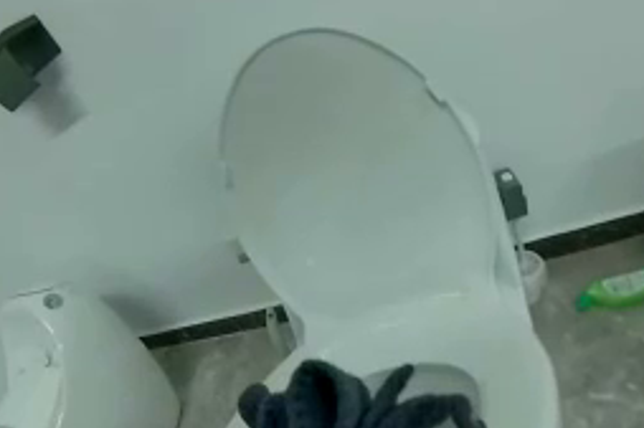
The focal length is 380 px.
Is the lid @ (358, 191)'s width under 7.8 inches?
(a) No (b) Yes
(a)
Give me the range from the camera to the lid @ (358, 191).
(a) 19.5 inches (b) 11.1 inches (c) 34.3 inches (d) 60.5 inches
(a)
